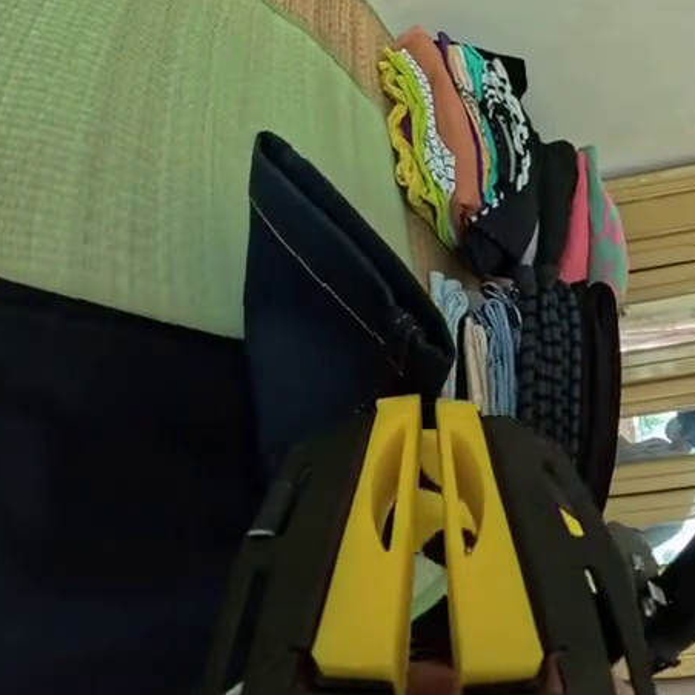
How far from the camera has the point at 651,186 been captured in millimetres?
1425

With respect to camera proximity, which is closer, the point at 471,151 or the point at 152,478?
the point at 152,478

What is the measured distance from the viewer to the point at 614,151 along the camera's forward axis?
1.410 metres

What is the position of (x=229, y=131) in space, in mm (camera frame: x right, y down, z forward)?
(-134, -236, 446)

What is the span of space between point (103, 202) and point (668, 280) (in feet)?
5.769

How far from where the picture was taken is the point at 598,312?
26.98 inches

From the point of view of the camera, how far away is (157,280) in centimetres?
34.3

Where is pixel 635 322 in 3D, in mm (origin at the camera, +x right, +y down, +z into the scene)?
(1119, -137, 1460)

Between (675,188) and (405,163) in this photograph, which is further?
(675,188)

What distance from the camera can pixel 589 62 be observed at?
1012mm

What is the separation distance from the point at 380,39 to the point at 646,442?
1671 mm

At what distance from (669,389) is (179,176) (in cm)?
174.6

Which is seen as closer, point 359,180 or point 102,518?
point 102,518

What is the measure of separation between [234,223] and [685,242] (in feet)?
5.531

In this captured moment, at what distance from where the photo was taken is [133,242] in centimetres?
32.8

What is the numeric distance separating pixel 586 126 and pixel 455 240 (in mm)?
927

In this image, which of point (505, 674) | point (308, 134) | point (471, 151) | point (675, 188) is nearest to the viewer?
point (505, 674)

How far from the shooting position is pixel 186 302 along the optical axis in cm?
36.6

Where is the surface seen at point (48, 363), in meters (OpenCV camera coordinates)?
(-0.182, 0.003, 0.233)

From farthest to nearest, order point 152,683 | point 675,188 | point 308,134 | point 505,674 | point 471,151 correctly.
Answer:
point 675,188
point 471,151
point 308,134
point 152,683
point 505,674

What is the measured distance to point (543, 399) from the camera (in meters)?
0.710

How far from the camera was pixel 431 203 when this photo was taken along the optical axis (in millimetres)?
816

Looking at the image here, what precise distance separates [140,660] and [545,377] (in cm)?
71.4
